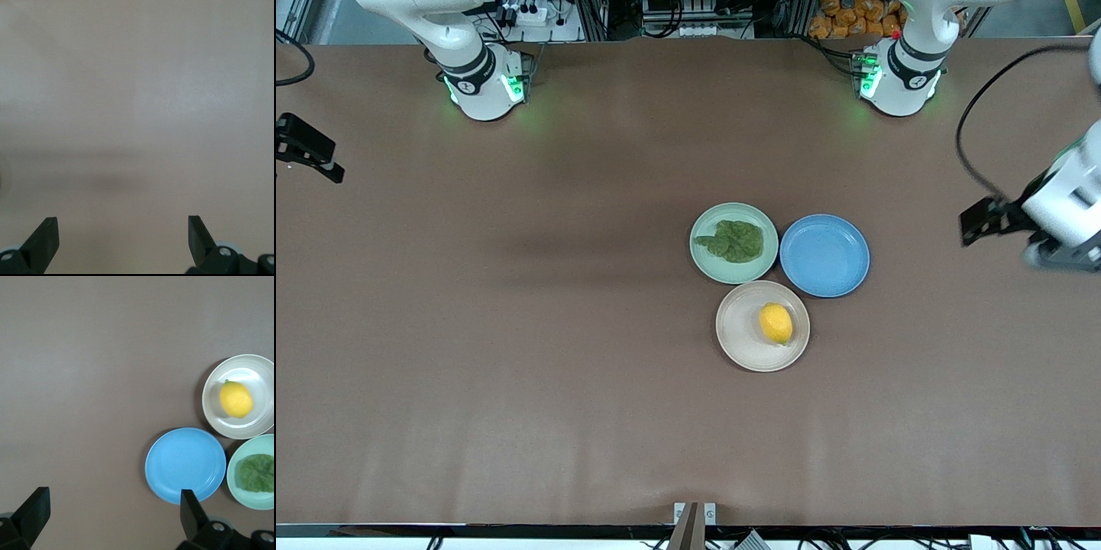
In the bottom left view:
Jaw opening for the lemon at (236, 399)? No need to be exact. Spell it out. Seven centimetres.
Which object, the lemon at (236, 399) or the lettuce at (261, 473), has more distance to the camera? The lettuce.
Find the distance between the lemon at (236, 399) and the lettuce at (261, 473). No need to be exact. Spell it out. Twenty-three centimetres.
